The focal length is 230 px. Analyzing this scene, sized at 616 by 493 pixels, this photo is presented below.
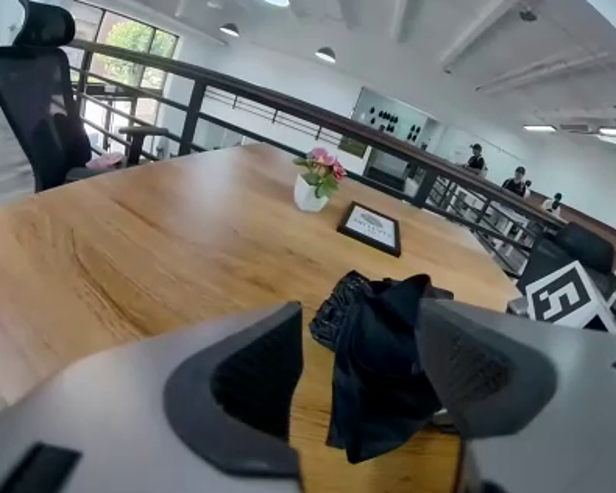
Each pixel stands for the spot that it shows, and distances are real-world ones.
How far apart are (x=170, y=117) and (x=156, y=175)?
6.179 meters

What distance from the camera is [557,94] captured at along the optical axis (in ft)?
7.453

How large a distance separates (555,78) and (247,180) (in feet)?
17.264

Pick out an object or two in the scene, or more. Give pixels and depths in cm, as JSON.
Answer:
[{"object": "umbrella", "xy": [376, 361], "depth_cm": 18.2}]

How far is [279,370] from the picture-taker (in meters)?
0.091

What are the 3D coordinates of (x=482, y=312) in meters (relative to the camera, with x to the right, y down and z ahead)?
(0.056, 0.025, 0.066)

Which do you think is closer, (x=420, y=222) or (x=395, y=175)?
(x=420, y=222)

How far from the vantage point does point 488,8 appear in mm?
1596

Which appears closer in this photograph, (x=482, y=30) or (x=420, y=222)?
(x=420, y=222)

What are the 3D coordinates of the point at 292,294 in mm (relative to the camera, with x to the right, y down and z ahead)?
(-21, 64, 326)

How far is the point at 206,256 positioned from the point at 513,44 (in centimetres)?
499.1

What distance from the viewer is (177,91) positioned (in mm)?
5039

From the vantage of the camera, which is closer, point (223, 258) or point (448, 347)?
point (448, 347)

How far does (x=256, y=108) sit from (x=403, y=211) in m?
5.999

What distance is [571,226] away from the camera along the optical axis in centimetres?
75.3

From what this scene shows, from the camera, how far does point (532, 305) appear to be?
0.166 metres

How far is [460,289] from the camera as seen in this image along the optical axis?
453 millimetres

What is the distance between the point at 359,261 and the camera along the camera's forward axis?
441 millimetres
